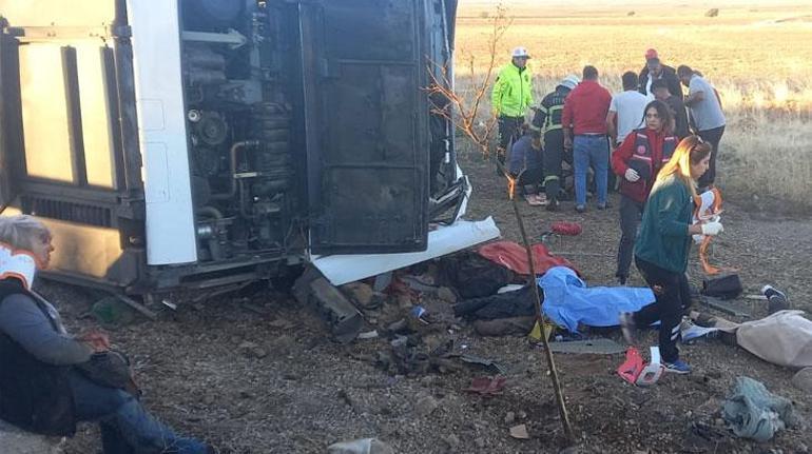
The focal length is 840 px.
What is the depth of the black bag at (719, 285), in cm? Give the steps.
Edges: (700, 290), (742, 285)
True span ≈ 33.7 cm
Apparent span = sqrt((742 - 700)^2 + (290 - 285)^2) = 42 px
Distance = focal length * true span / apparent span = 840 * 33.7 / 42 = 674.0 cm
